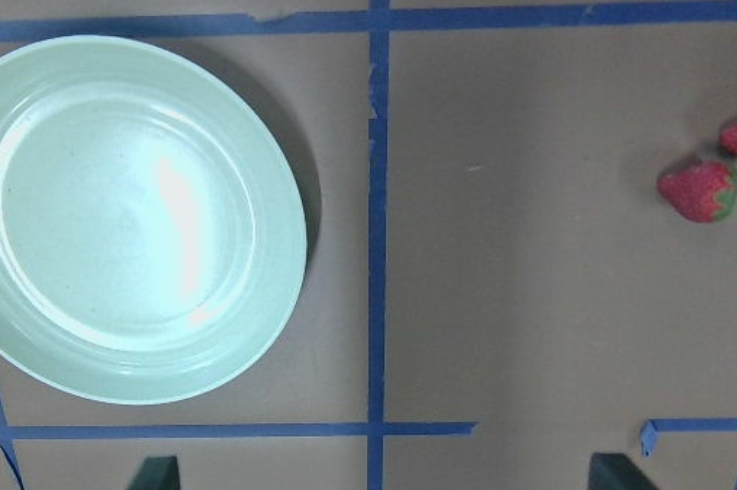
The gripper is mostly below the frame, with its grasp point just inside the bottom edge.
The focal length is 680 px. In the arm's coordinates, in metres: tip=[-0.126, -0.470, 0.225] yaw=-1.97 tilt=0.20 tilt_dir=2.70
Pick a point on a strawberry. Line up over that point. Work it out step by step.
Strawberry: at (701, 192)
Where the gripper would land: (365, 214)
Offset right in the image ≈ 0.164 m
Offset up in the image ≈ 0.016 m
Image right, in the arm's axes = (cos(yaw), sin(yaw)) = (cos(-1.97), sin(-1.97)) = (-0.389, -0.921)
Image up, in the arm's axes = (-sin(yaw), cos(yaw)) = (0.921, -0.389)
Move = offset right × image right + offset up × image up = 0.164 × (-0.389, -0.921) + 0.016 × (0.921, -0.389) = (-0.049, -0.157) m
Target = tip + move = (-0.126, -0.470) + (-0.049, -0.157) = (-0.175, -0.627) m
Length of the move = √((-0.049)² + (-0.157)²) = 0.164 m
Already lined up (within 0.02 m)? 0.164 ≥ 0.02, so no
